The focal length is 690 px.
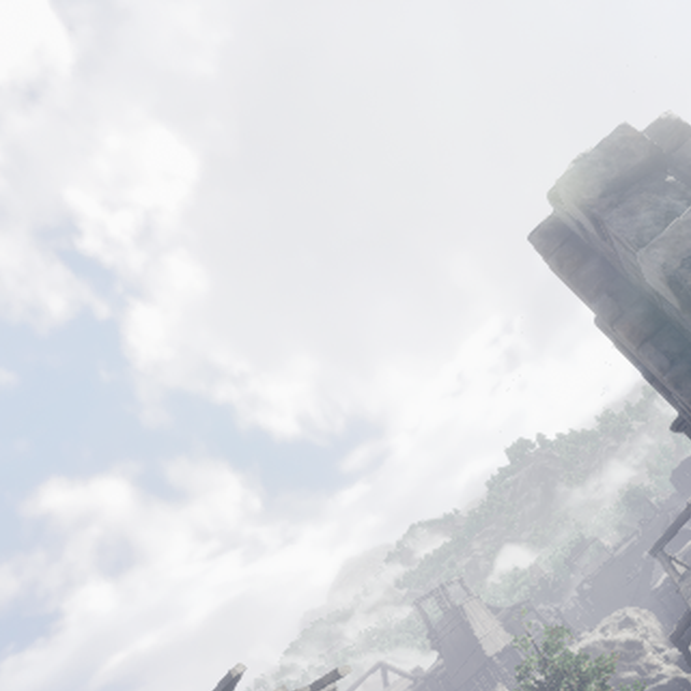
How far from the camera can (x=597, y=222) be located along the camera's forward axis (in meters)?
4.97

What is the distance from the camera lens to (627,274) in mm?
5870

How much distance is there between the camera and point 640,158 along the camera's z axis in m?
4.70

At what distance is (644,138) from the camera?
471 cm

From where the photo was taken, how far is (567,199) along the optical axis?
5047 millimetres

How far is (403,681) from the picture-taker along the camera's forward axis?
58458 mm

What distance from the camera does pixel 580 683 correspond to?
2264 centimetres

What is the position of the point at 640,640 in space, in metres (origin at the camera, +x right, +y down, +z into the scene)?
(17.63, 17.12, 41.41)

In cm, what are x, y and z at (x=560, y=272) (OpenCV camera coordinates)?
(222, -76, 678)

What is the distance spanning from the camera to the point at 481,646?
1937 inches

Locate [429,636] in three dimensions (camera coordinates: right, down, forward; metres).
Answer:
(6.47, 19.85, 52.19)

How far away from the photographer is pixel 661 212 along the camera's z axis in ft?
14.6
